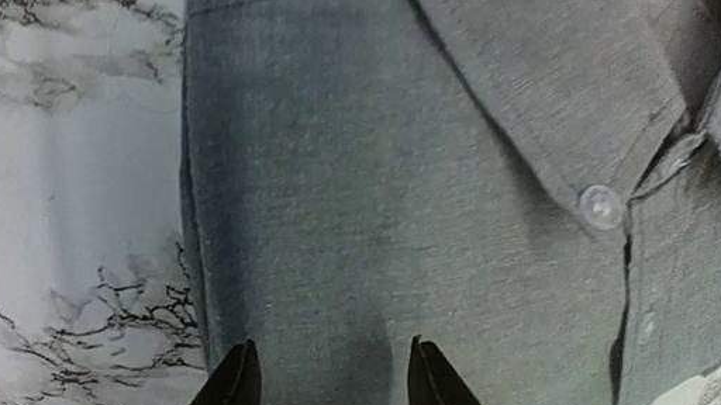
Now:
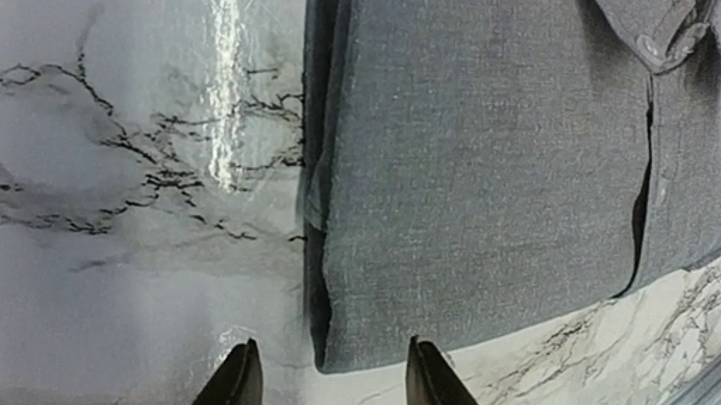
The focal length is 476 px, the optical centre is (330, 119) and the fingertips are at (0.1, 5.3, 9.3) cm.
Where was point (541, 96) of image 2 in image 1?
[453, 276]
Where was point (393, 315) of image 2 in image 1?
out of view
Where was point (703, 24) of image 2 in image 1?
[696, 134]
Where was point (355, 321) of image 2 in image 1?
out of view
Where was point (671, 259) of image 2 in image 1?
[669, 381]
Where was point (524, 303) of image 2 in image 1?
out of view
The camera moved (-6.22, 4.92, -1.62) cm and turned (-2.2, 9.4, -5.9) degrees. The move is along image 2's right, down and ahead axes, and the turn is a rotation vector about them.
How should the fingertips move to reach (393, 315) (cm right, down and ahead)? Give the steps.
Same point in image 1: out of view, so can't triangulate
Depth by eye: about 12.7 cm
Right of the camera: about 1.8 cm
Down from the camera: about 5.6 cm
From the fingertips = (right, down, depth) - fingertips = (1.8, 5.6, 12.7) - (0.1, 5.3, 9.3) = (1.7, 0.3, 3.4) cm
Between the fingers? no
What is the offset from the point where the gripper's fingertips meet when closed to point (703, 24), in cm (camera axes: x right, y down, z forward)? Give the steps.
Same point in image 1: (696, 134)
Lens distortion: too large to triangulate
Depth by eye: about 13.8 cm
Right of the camera: about 14.0 cm
Down from the camera: about -3.5 cm
From the fingertips = (right, down, depth) - fingertips = (14.0, -3.5, 13.8) - (0.1, 5.3, 9.3) = (13.9, -8.8, 4.5) cm
Between the fingers? no
